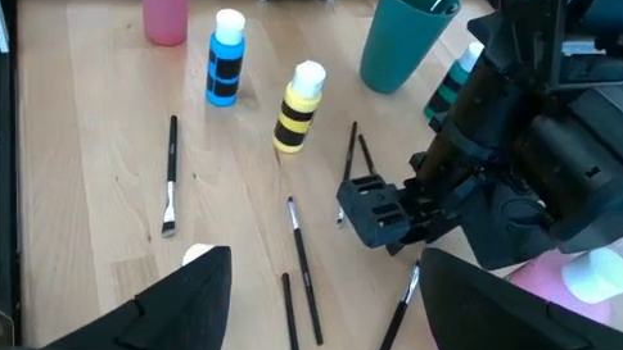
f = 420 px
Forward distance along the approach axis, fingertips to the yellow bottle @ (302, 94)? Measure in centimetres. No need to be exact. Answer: 29 centimetres
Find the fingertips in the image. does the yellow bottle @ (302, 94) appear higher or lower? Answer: Higher
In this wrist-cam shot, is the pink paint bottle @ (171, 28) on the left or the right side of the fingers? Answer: Left
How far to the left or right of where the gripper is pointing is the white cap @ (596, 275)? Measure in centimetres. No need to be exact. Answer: Right: 16 centimetres
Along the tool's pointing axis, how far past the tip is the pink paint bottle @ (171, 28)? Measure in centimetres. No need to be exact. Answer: 41 centimetres
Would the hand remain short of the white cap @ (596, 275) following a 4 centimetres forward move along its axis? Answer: Yes
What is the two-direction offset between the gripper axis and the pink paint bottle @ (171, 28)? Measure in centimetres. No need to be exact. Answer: Left: 15 centimetres, up: 7 centimetres
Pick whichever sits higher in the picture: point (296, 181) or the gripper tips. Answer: Point (296, 181)
